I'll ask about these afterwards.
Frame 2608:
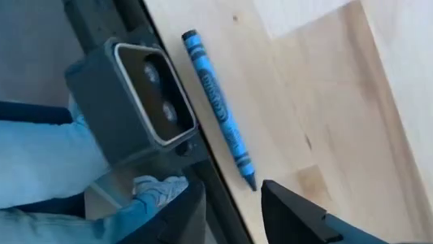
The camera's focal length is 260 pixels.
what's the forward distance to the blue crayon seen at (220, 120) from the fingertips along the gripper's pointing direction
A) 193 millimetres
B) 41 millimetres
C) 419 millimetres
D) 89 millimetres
B

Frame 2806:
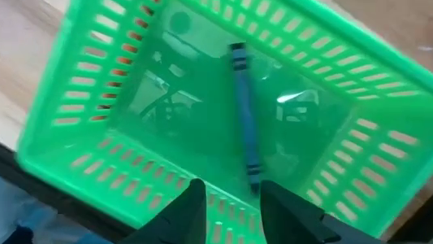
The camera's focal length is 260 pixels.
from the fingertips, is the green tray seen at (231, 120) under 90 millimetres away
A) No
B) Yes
B

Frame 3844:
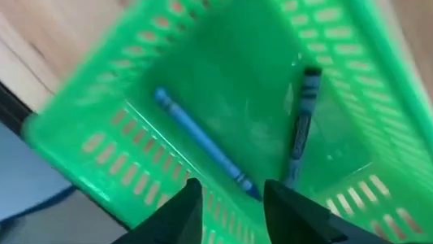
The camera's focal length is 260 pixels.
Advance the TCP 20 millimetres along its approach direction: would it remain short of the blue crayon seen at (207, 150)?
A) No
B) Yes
B

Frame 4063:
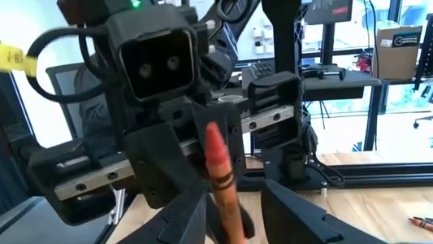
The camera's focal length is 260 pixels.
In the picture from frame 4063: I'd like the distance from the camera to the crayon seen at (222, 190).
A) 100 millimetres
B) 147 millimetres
A

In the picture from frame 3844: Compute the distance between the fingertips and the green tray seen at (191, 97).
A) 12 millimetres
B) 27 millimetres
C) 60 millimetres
C

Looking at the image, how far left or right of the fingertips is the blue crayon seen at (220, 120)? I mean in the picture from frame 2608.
6 millimetres left

